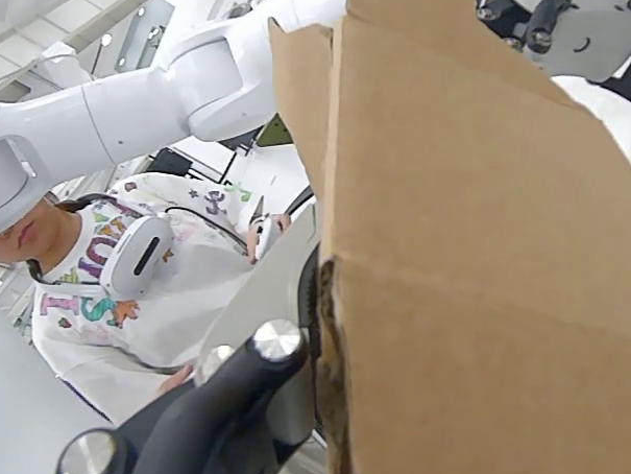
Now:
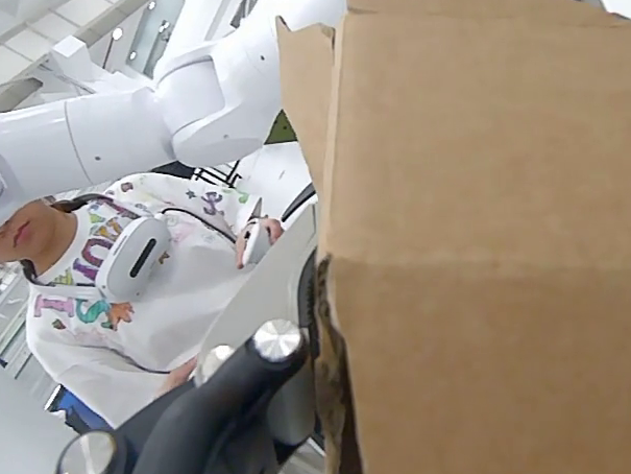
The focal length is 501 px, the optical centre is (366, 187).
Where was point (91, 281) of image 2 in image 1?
[95, 279]
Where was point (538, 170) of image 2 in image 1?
moved
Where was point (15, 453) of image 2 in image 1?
[48, 430]
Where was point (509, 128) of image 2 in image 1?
moved
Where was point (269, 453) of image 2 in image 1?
on the gripper
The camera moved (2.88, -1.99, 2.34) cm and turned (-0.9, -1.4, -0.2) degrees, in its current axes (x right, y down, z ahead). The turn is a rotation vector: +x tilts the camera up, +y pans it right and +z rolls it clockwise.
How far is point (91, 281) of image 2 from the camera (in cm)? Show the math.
Match in image 1: (95, 279)
Lens distortion: too large to triangulate
Estimated depth ≈ 82.3 cm
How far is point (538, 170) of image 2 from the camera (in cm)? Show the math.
Match in image 1: it moved, so can't triangulate
Estimated depth ≈ 8.1 cm
